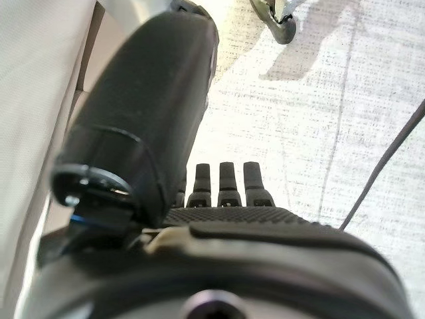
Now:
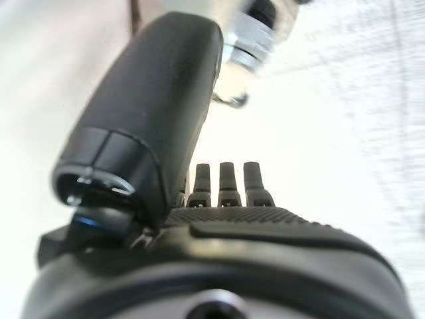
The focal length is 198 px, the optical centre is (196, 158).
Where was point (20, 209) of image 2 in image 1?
out of view
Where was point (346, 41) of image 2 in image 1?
[305, 89]
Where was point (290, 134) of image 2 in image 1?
[234, 152]
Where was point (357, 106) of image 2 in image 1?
[295, 148]
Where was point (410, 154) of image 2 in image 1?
[322, 203]
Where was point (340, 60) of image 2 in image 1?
[295, 103]
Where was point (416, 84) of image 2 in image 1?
[347, 147]
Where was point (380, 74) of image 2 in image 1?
[321, 128]
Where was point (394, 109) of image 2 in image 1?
[322, 161]
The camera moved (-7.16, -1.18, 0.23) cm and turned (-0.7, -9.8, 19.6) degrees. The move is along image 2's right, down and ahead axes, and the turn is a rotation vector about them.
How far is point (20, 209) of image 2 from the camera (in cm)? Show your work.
Same point in image 1: out of view, so can't triangulate
Estimated depth ≈ 31.3 cm
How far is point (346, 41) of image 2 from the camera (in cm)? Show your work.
Same point in image 1: (305, 89)
Lens distortion: small
Corrected for the turn = (305, 89) rotated by (0.7, 9.8, -19.6) degrees = (319, 36)
Shift in x = 319 - 346 = -27 px
Pixels from centre = 319 - 196 = 123 px
Depth = (focal length · move right - pixels from centre · move ahead) / shift = (198 · (-7.16) - 123 · 0.23) / (-27) = (-1417.68 - 28.29) / (-27) = -1445.97 / (-27) = 53.6 cm
